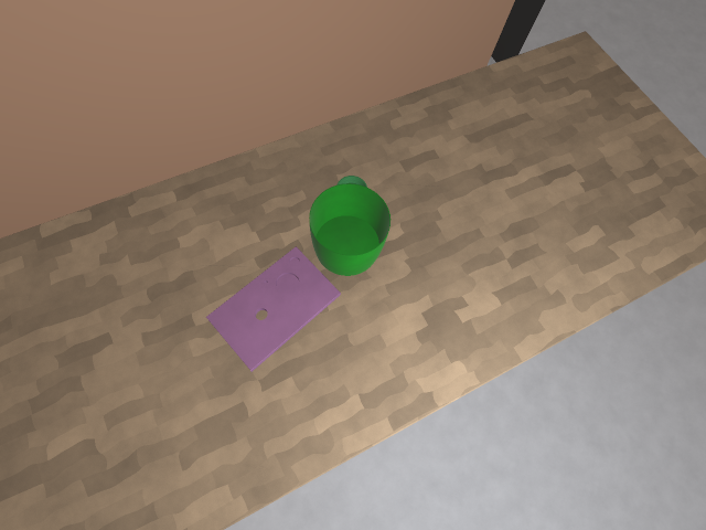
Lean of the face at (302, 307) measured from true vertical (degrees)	90°
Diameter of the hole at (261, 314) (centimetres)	2 cm
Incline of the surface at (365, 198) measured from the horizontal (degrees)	88°
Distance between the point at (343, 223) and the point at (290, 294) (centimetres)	16 cm
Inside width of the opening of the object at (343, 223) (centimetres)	13 cm
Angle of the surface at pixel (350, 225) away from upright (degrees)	90°
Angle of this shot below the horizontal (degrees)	67°
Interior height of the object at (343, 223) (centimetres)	9 cm
